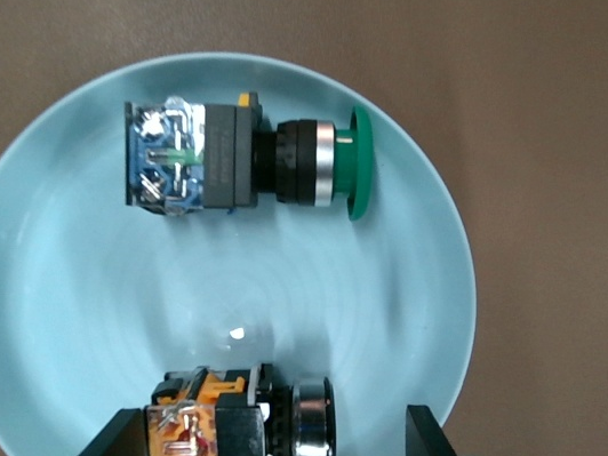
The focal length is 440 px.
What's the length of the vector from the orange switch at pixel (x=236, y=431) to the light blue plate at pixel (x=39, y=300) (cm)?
9.1 cm.
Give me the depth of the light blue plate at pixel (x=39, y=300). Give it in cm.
16.8 cm.
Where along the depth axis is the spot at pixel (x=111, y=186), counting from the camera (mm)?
167 mm.
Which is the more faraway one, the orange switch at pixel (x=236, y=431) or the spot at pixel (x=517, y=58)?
The spot at pixel (x=517, y=58).
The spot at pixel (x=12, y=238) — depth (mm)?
160 mm.
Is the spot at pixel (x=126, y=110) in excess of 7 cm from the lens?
Yes.
